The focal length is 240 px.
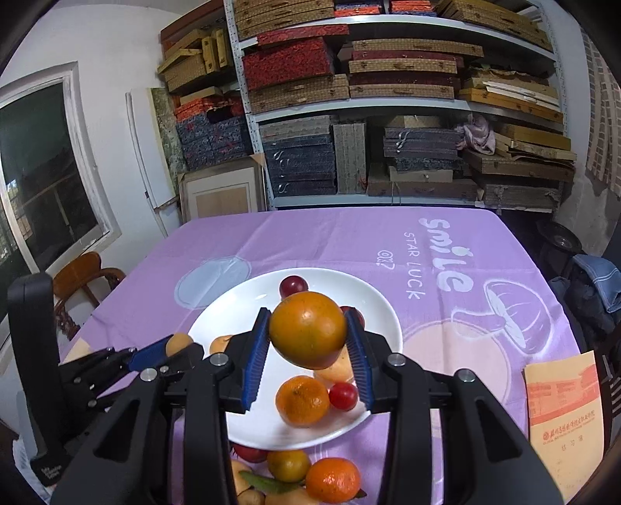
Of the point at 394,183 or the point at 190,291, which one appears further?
the point at 394,183

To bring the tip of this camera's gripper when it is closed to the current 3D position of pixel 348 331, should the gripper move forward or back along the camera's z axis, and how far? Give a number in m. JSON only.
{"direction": "back", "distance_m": 0.023}

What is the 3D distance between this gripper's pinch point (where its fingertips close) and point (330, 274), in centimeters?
21.3

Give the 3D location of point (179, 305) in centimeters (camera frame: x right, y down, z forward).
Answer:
(-23.3, 9.2, 38.7)

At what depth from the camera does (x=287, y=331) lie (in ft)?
0.334

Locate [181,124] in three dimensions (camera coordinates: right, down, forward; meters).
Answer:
(-0.871, -0.908, 1.300)

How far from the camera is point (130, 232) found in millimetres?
1151

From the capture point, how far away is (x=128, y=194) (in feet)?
3.627

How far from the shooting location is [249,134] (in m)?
1.265

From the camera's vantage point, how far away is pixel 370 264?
1.305 feet

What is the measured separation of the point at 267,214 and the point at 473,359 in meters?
0.591

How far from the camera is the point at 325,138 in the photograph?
1.149 meters

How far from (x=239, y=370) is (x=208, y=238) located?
22.96 inches

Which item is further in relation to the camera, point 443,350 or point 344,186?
point 344,186

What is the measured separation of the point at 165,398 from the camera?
60 millimetres

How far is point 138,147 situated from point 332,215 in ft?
4.405

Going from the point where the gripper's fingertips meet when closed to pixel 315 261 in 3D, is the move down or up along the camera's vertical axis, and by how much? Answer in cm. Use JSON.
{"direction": "up", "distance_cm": 2.6}

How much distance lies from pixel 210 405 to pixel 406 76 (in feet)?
4.316

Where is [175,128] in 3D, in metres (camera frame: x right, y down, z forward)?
(-0.926, -0.890, 1.318)

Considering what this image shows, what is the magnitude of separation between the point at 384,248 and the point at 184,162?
1606mm

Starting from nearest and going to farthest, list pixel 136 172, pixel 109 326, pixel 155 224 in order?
pixel 109 326 < pixel 136 172 < pixel 155 224

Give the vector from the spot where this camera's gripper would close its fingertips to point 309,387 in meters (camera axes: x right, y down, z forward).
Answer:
(0.001, 0.077, 0.053)

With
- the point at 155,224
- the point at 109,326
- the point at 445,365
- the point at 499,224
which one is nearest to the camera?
the point at 445,365

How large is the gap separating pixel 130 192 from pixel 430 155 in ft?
5.594

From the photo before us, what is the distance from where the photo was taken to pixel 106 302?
1.405 feet

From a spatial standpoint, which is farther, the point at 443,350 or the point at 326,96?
the point at 326,96

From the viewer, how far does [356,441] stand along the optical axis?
0.173 meters
